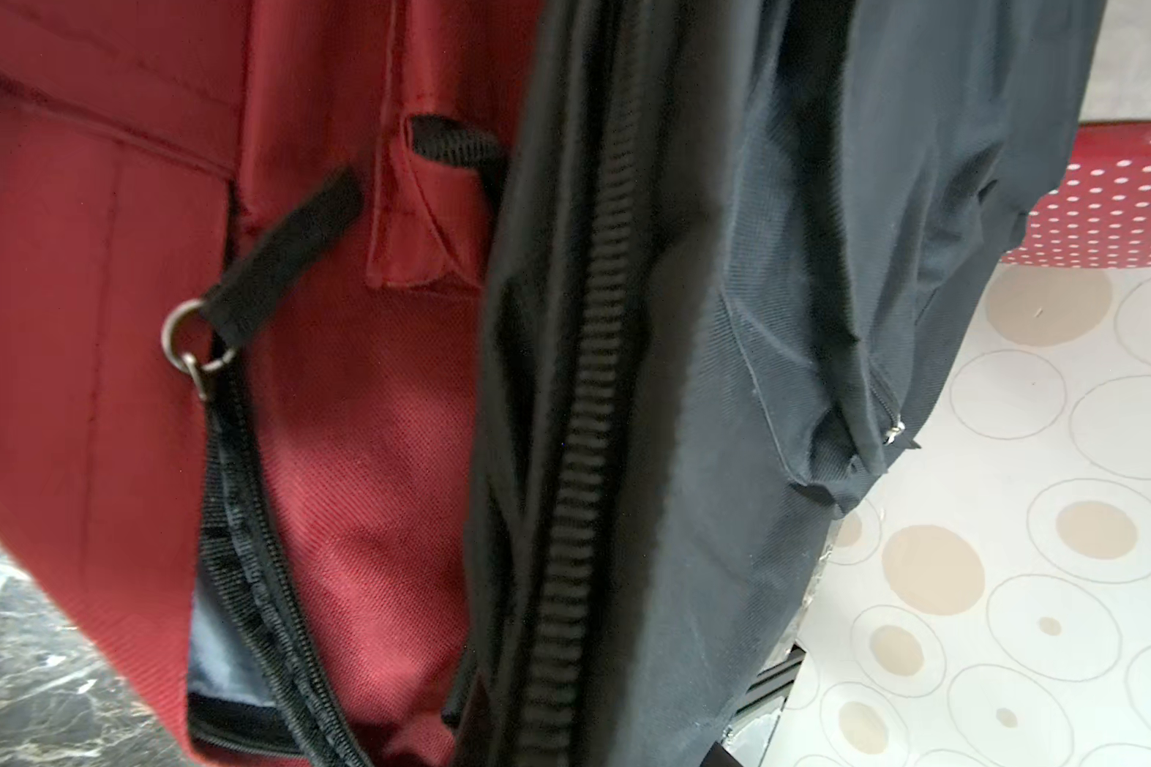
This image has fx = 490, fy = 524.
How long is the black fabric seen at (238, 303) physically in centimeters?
About 4.2 cm.
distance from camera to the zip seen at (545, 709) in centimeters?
About 7.3 cm.
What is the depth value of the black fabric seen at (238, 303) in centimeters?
About 9.1 cm.
